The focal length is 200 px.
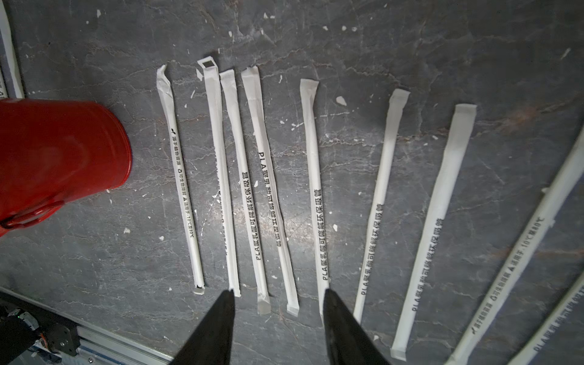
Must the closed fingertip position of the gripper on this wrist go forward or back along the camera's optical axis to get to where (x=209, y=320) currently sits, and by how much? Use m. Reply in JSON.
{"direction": "back", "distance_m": 0.022}

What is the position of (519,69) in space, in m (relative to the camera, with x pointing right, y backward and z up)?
(0.157, -0.135, 0.070)

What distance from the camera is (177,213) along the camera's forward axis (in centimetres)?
23.3

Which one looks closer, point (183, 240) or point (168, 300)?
point (183, 240)

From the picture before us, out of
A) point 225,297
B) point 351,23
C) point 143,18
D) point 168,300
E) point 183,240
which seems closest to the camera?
point 225,297

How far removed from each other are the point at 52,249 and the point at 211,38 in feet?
1.24

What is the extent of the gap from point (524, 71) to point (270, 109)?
17.6 cm

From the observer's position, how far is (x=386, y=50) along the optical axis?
14.8cm

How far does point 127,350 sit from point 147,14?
446 millimetres

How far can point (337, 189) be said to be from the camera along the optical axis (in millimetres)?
183

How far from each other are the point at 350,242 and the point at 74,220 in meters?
0.36

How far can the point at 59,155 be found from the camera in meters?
0.17

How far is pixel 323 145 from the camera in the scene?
0.18 meters

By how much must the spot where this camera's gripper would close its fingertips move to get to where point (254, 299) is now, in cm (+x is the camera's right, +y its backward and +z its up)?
(-3.2, -14.6, -7.8)

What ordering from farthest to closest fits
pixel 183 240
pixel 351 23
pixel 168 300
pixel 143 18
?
pixel 168 300 > pixel 183 240 > pixel 143 18 > pixel 351 23

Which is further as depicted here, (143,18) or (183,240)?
(183,240)

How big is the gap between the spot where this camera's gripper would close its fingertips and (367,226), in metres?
0.12

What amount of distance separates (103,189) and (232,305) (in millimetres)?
216

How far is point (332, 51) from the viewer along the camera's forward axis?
0.511 feet

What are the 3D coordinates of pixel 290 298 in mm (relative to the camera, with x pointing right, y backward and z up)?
(10, -225, -119)

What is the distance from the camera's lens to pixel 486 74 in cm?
13.9

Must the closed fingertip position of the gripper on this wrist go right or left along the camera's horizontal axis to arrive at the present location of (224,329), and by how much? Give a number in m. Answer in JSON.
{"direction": "left", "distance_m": 0.022}

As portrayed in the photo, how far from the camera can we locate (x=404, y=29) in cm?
14.3

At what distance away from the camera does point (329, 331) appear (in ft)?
0.28

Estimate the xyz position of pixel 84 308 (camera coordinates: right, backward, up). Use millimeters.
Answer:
(-319, -331, -191)

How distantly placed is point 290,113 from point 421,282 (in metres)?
0.18

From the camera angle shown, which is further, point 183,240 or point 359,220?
point 183,240
